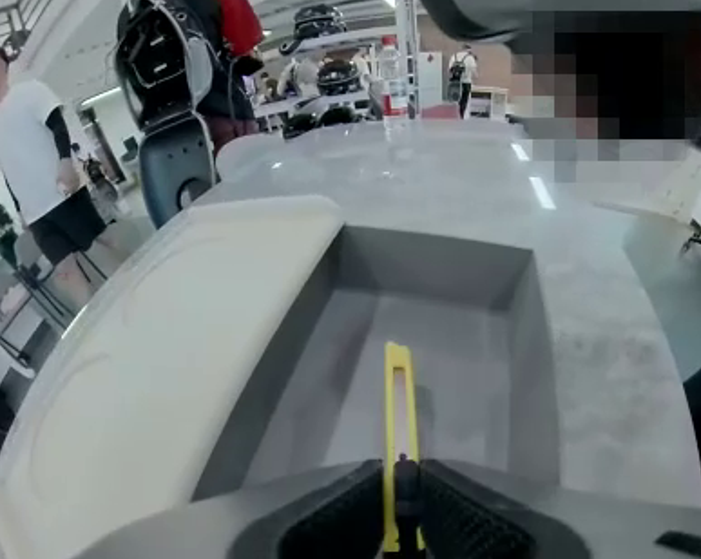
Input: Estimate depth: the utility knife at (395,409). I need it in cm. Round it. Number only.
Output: 12
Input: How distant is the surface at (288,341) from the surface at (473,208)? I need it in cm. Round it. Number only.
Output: 27
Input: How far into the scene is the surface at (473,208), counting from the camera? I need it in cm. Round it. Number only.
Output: 31
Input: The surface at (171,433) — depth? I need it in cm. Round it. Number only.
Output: 9
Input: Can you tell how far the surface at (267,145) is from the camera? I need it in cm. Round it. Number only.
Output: 78
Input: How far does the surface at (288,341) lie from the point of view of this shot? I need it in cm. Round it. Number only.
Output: 15
